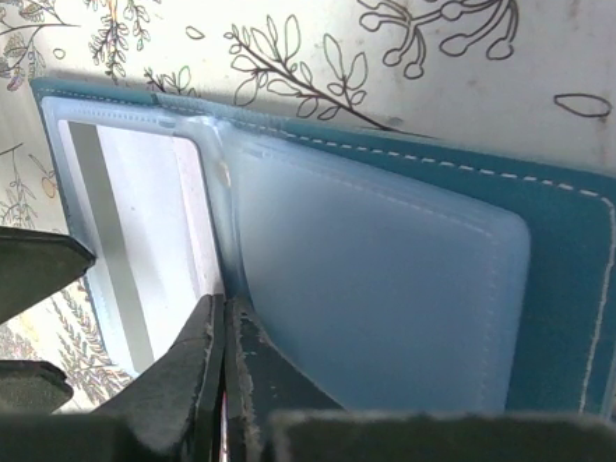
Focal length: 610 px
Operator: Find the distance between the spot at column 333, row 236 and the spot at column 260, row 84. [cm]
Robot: 3.3 cm
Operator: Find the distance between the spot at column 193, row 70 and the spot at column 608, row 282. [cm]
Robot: 8.9 cm
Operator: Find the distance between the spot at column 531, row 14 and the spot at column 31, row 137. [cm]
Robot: 16.9 cm
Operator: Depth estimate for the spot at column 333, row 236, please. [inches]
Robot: 4.7 in
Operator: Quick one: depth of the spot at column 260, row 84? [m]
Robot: 0.120 m
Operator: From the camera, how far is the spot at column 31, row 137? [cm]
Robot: 19.8 cm
